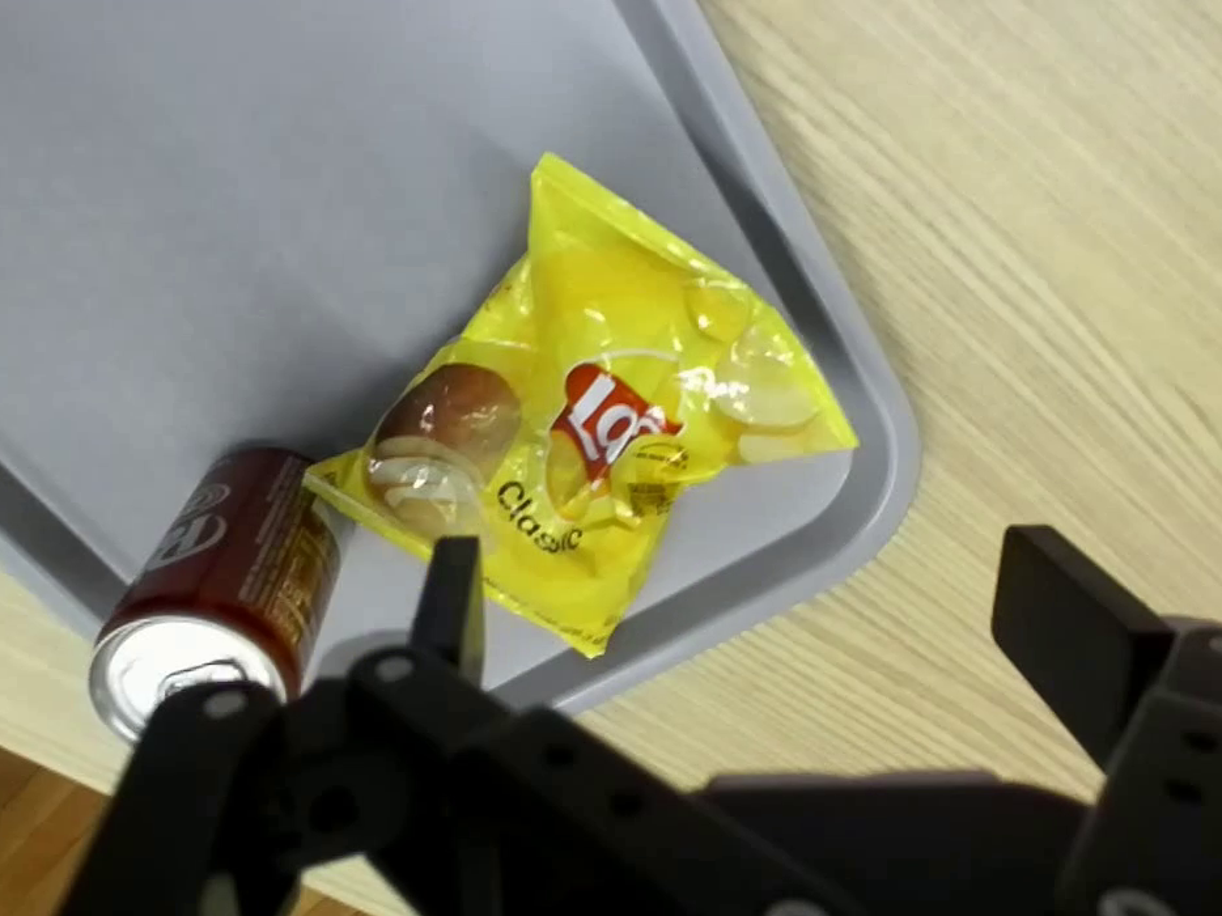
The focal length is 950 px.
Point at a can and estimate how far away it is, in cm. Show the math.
Position in the image: (217, 613)
Edge pixels: (152, 556), (308, 659)
Apparent size = √((308 − 152)² + (659 − 556)²) = 187 px
True size ≈ 5.4 cm
Depth = focal length × true size ÷ apparent size = 950 × 5.4 ÷ 187 = 27.4 cm
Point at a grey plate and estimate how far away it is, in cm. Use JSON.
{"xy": [118, 227], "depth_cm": 30.7}
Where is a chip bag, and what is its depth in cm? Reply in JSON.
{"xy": [624, 377], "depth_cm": 27.1}
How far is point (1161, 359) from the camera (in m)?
0.337
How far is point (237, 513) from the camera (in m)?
0.297
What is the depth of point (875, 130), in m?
0.300
